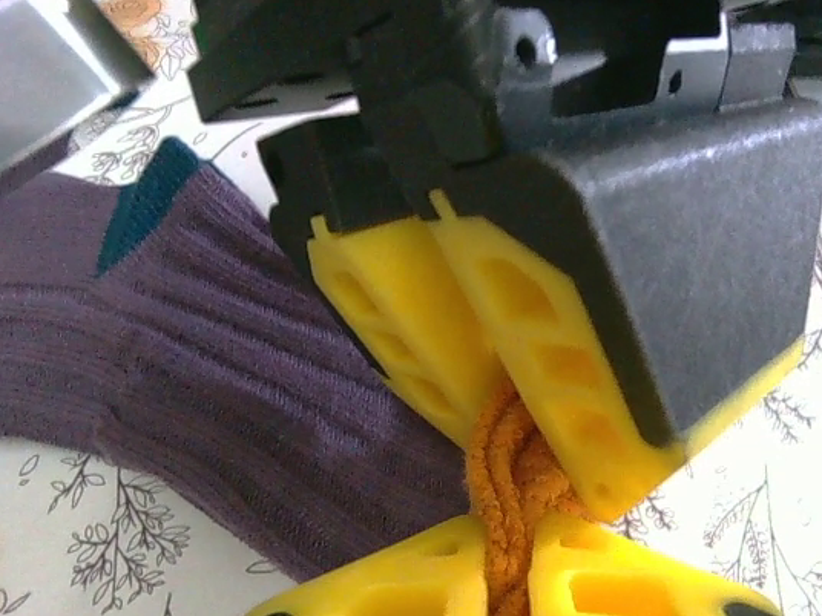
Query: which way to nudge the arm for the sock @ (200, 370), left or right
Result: Left, no doubt.
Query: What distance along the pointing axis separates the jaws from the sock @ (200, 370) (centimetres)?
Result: Approximately 5.8 cm.
